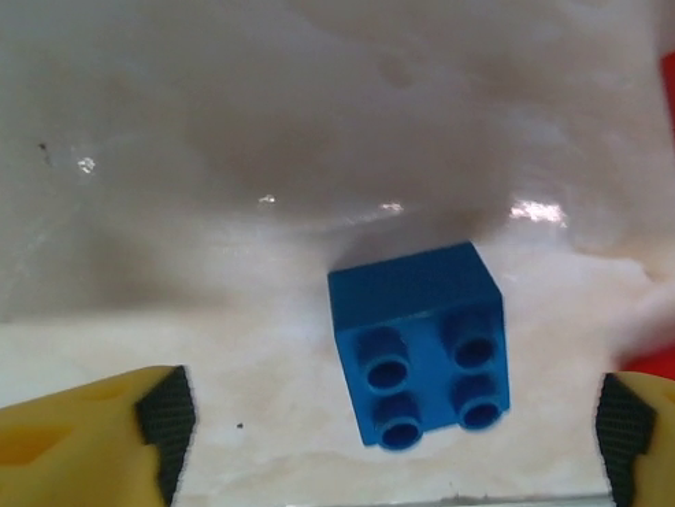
With depth held fixed, what translation aligns the gripper with the small blue square brick?
Answer: Right: 0.4 cm / up: 0.5 cm
Determine the axial distance between the fingertips and the small blue square brick.
Answer: ~0.8 cm
